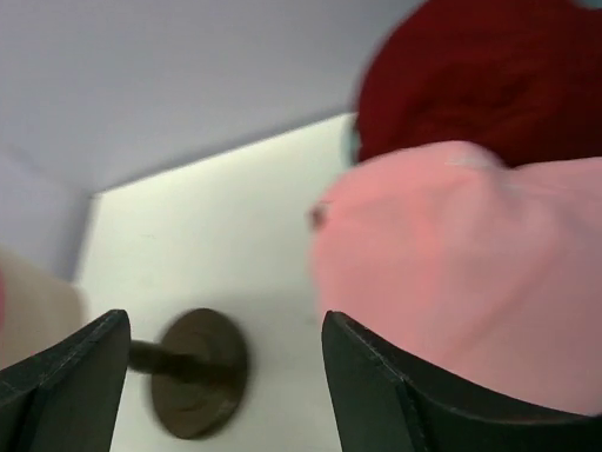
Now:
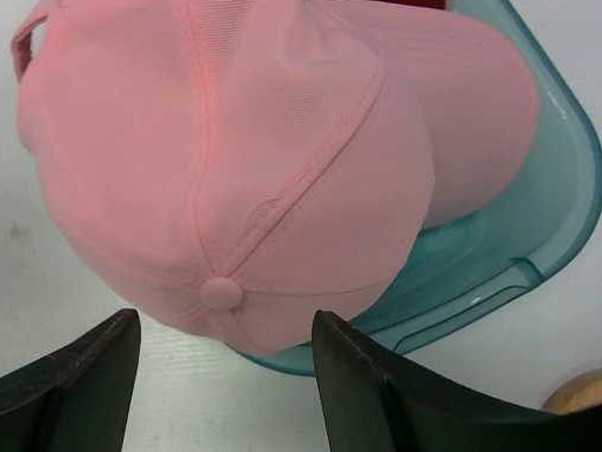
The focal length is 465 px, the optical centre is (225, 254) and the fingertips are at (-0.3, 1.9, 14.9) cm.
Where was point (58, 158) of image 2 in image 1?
[330, 295]
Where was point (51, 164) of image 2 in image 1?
[326, 298]
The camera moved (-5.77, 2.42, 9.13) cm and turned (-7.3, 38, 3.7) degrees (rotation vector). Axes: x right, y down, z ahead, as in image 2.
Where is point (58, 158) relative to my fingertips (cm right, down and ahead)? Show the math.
Match in image 1: (330, 295)
Lens distortion: small
With the camera's turn undone = (330, 295) rotated by (7.3, -38, -3.7) degrees = (6, 238)
Shift in y = 238 - 158 = 80 px
Pixels from centre = 238 - 254 = -16 px
Depth = (focal length * move down - pixels from centre * move ahead) / shift = (465 * 2.42 - (-16) * 9.13) / 80 = (1125.3 - (-146.08)) / 80 = 1271.38 / 80 = 15.9 cm
Right of the camera = (x - centre x) * depth / focal length = (58 - 225) * 15.9 / 465 = -5.7 cm
Down from the camera = (y - centre y) * depth / focal length = (158 - 254) * 15.9 / 465 = -3.3 cm
Offset = (right, down, depth) - fingertips = (-5.7, -3.3, 15.9) - (-0.3, 1.9, 14.9) = (-5.4, -5.2, 1.0) cm
Would the fingertips close on that exact spot? no
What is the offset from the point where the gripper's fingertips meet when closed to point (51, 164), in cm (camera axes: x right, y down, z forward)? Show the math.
Match in image 1: (326, 298)
Lens distortion: small
With the camera's turn undone = (326, 298) rotated by (7.3, -38, -3.7) degrees = (2, 241)
Shift in y = 241 - 164 = 77 px
Pixels from centre = 241 - 254 = -13 px
Depth = (focal length * move down - pixels from centre * move ahead) / shift = (465 * 2.42 - (-13) * 9.13) / 77 = (1125.3 - (-118.69)) / 77 = 1243.99 / 77 = 16.2 cm
Right of the camera = (x - centre x) * depth / focal length = (51 - 225) * 16.2 / 465 = -6.1 cm
Down from the camera = (y - centre y) * depth / focal length = (164 - 254) * 16.2 / 465 = -3.1 cm
Offset = (right, down, depth) - fingertips = (-6.1, -3.1, 16.2) - (-0.3, 1.9, 14.9) = (-5.8, -5.0, 1.3) cm
Would the fingertips close on that exact spot? no
